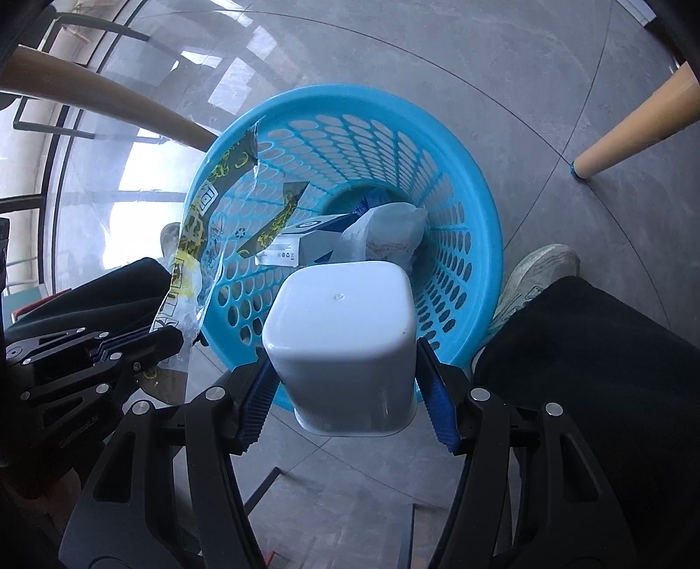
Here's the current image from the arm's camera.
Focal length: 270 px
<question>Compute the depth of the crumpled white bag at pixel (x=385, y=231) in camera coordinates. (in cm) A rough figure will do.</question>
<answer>27 cm.</answer>
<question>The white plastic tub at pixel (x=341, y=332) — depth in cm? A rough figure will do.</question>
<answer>9 cm.</answer>
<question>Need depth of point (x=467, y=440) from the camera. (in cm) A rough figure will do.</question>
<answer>6 cm.</answer>
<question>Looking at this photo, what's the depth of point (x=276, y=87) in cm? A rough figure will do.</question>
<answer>39 cm.</answer>
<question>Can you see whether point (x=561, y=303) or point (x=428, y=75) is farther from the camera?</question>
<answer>Point (x=428, y=75).</answer>
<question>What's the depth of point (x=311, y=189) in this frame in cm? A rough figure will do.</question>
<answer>32 cm.</answer>
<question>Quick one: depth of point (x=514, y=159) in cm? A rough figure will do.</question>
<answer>32 cm.</answer>
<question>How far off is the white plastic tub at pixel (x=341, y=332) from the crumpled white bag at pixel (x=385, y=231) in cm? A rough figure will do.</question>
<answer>19 cm.</answer>
